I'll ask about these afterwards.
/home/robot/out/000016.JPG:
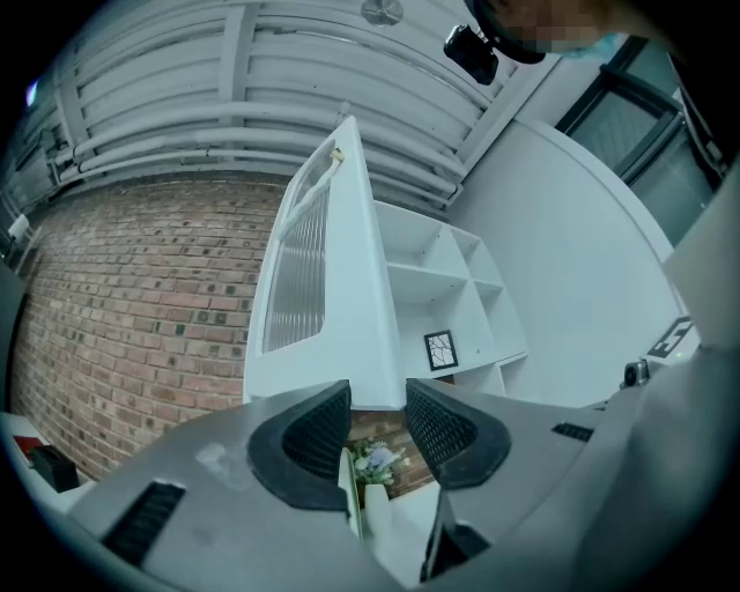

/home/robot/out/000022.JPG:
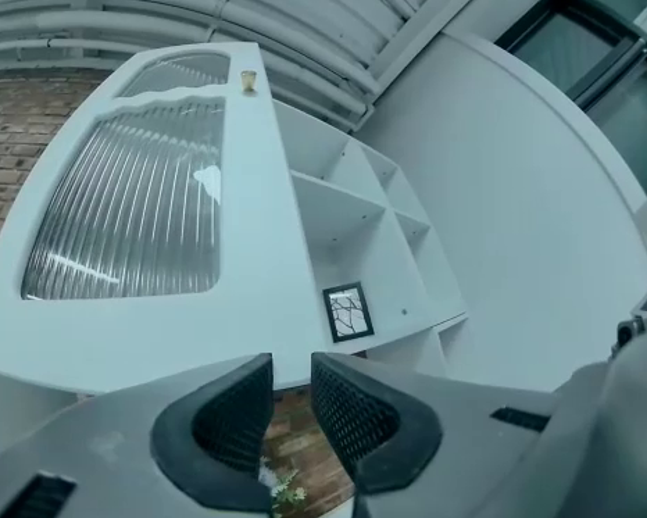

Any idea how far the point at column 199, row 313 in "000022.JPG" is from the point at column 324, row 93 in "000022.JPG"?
Roughly 1339 mm.
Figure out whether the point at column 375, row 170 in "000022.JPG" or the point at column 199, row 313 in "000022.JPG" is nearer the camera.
The point at column 199, row 313 in "000022.JPG".
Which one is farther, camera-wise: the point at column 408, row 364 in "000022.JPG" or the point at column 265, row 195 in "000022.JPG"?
The point at column 408, row 364 in "000022.JPG".
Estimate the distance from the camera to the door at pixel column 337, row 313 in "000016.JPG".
Roughly 134 mm.
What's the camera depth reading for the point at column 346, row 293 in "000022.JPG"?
Roughly 601 mm.
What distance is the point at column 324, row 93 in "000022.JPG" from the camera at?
Roughly 1017 mm.
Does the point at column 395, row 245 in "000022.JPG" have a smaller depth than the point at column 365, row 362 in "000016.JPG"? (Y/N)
N.
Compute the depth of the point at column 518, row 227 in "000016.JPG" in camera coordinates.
Roughly 948 mm.
